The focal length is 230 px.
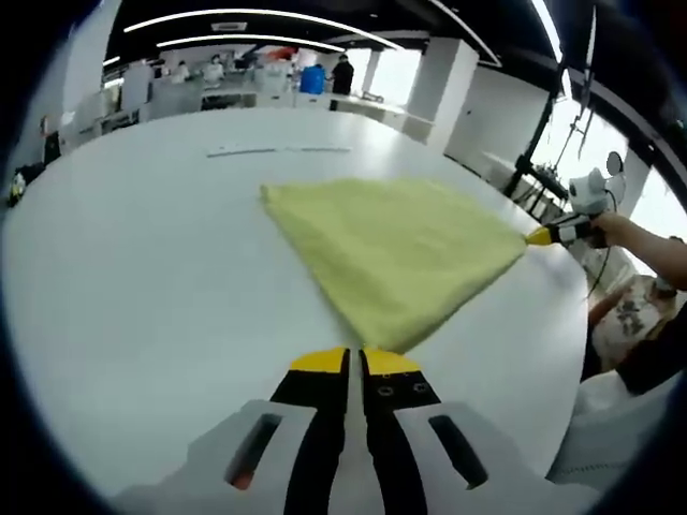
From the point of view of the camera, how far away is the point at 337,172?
0.34 metres

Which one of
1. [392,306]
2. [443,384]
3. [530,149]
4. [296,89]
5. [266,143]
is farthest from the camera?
[296,89]

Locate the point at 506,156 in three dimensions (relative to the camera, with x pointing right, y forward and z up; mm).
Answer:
(3084, 3527, 1938)

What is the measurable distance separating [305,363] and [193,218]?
7.21 inches

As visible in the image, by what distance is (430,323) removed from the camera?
0.525 feet

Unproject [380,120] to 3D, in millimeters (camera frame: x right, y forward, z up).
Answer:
(366, 2631, 1731)

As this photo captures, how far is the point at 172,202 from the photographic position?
0.630ft

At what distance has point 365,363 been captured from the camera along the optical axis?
0.329ft

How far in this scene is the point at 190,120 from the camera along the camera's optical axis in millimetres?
489

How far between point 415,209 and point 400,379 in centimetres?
24.4

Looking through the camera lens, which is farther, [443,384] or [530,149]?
[530,149]

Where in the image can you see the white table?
(140, 279)

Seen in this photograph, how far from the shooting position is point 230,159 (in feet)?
0.99

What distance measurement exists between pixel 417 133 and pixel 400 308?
14.623 feet

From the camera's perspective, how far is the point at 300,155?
0.36 m

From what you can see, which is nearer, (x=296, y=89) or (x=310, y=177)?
(x=310, y=177)

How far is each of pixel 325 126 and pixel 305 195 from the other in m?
0.47

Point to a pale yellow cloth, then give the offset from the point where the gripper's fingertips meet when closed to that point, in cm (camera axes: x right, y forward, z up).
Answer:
(392, 252), offset (3.9, 8.3, 5.0)

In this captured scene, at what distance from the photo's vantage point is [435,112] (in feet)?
11.57
